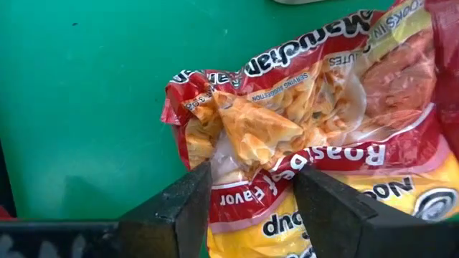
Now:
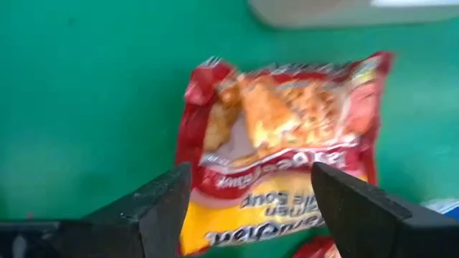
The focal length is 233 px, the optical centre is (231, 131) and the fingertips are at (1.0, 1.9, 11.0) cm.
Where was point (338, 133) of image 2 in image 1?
[356, 125]
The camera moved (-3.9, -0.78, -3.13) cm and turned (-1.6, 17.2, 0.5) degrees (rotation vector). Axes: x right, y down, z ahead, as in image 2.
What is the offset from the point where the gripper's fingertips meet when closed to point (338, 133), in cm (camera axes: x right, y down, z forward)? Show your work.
In image 1: (356, 125)
Lens distortion: small
With the camera's turn undone = (356, 125) rotated by (1.6, -17.2, -0.5) degrees = (276, 119)
Shift in x = 276 - 338 = -62 px
Pixels from centre = 276 - 231 = 45 px
Depth = (focal length · move right - pixels from centre · move ahead) / shift = (233 · (-3.9) - 45 · (-3.13)) / (-62) = (-908.7 - (-140.85)) / (-62) = -767.85 / (-62) = 12.4 cm
Right of the camera = (x - centre x) · depth / focal length = (338 - 231) · 12.4 / 233 = 5.7 cm
Down from the camera = (y - centre y) · depth / focal length = (133 - 131) · 12.4 / 233 = 0.1 cm
Offset = (right, down, depth) - fingertips = (5.7, 0.1, 12.4) - (1.0, 1.9, 11.0) = (4.7, -1.8, 1.4) cm
If I closed now, would that point be between the fingertips? no
